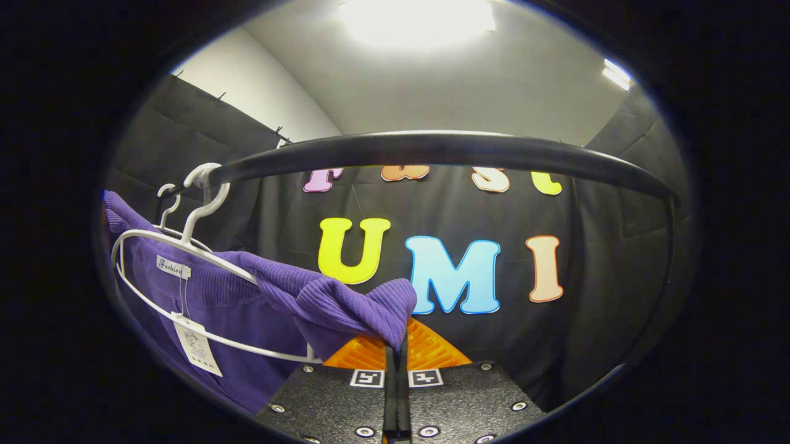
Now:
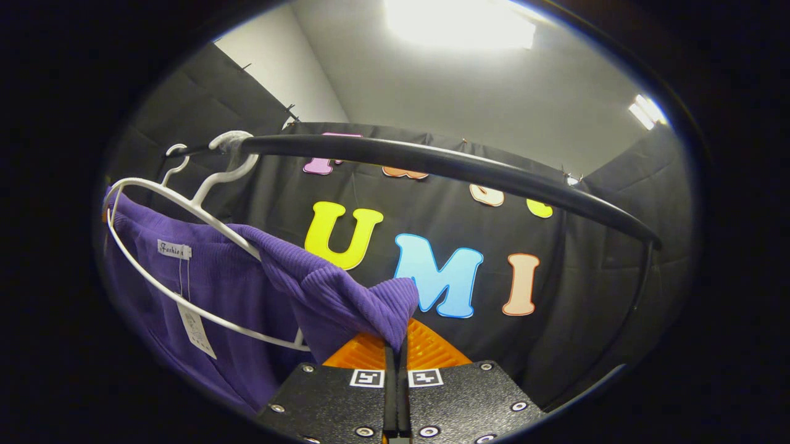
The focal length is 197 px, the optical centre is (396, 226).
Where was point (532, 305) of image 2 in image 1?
[560, 288]
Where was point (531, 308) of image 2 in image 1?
[559, 292]
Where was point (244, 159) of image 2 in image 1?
[217, 190]
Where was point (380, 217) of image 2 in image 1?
[387, 224]
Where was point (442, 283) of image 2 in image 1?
[462, 281]
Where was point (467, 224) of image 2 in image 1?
[477, 215]
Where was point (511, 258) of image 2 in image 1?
[528, 242]
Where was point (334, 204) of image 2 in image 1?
[339, 219]
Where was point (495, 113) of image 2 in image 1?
[481, 99]
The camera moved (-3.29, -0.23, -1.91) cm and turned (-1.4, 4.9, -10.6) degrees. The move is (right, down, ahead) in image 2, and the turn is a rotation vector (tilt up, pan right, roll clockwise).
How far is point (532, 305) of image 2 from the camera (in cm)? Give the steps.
In image 1: (560, 288)
Lens distortion: too large to triangulate
Depth by eye ≈ 61.1 cm
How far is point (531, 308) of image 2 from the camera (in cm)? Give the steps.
In image 1: (559, 292)
Lens distortion: too large to triangulate
Depth by eye ≈ 60.6 cm
